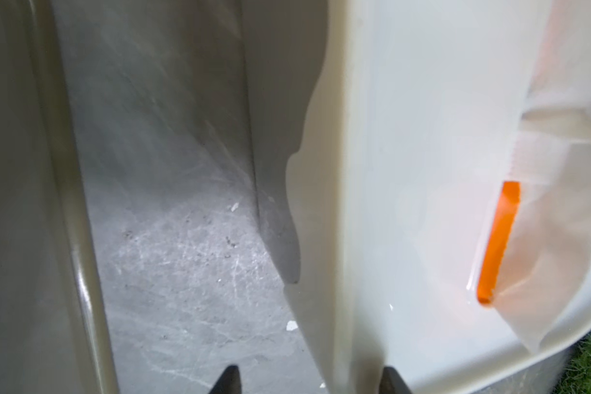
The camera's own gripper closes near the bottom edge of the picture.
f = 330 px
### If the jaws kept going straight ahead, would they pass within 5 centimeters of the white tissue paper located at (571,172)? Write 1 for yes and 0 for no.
0

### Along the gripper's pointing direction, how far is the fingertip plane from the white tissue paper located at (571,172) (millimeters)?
18

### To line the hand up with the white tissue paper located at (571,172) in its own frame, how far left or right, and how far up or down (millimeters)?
right: 71 and up: 56

